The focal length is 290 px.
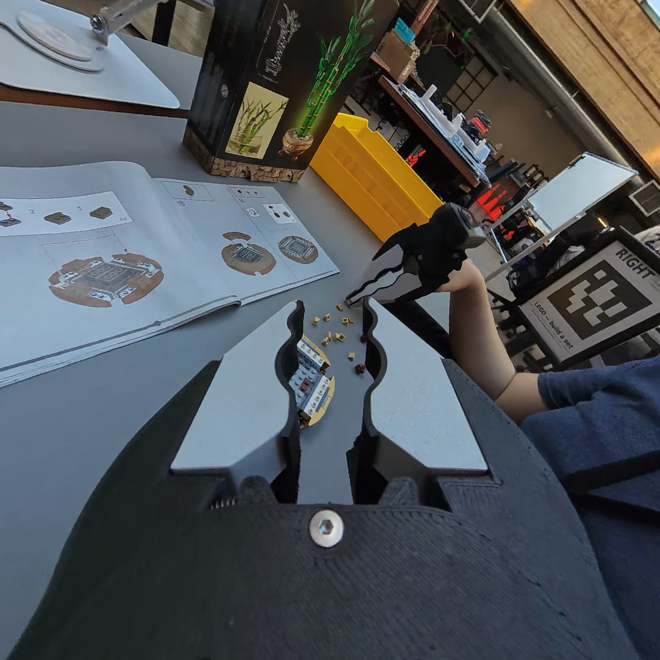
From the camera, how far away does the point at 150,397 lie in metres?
0.210

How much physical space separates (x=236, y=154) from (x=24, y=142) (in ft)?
0.672

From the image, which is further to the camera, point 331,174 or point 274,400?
point 331,174

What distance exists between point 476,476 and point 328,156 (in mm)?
635

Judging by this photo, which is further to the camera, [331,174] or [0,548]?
[331,174]

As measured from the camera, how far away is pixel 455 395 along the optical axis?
8.0 cm

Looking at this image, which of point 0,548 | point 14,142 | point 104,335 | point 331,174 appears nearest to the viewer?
point 0,548

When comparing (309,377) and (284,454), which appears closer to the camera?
(284,454)

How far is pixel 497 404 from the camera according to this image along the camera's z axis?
1.493 ft

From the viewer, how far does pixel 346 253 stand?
1.622ft

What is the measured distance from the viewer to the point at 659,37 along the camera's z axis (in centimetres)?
450.6

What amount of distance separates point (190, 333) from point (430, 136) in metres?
1.700

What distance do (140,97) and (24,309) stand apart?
0.349 meters

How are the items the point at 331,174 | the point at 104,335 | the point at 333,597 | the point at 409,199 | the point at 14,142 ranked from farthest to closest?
the point at 331,174 → the point at 409,199 → the point at 14,142 → the point at 104,335 → the point at 333,597

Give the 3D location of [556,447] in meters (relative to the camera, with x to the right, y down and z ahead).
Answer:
(0.249, 0.129, 0.313)

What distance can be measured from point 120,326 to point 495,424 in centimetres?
25.2

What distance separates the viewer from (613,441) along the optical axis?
0.935 ft

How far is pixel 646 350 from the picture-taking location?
156.3 centimetres

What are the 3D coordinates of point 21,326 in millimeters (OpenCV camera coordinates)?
(-197, -3, 188)

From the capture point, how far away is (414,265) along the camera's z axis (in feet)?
1.282

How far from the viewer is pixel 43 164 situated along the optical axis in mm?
255

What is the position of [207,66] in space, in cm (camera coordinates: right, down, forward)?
(-13.7, -29.6, 32.4)

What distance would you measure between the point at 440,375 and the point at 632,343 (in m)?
2.223
